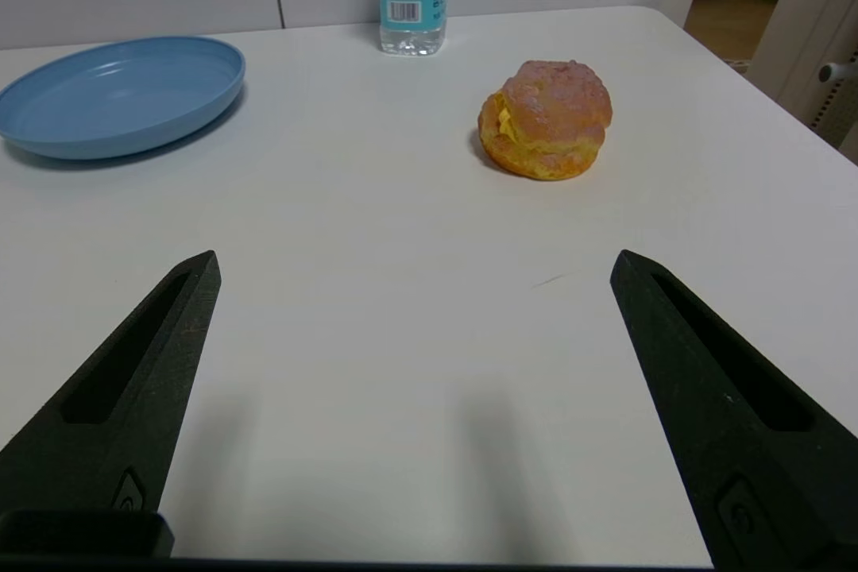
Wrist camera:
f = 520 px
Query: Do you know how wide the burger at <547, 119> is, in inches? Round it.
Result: 3 inches
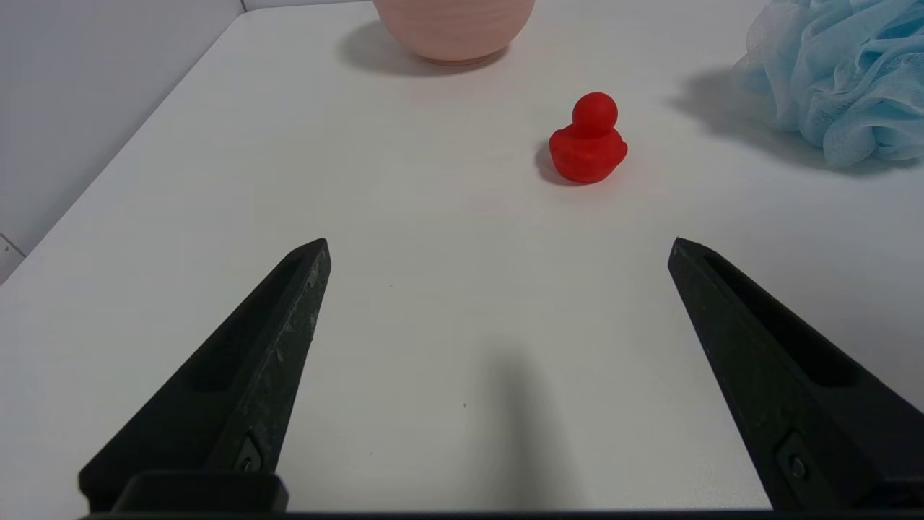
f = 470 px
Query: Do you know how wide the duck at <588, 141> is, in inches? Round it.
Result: 2 inches
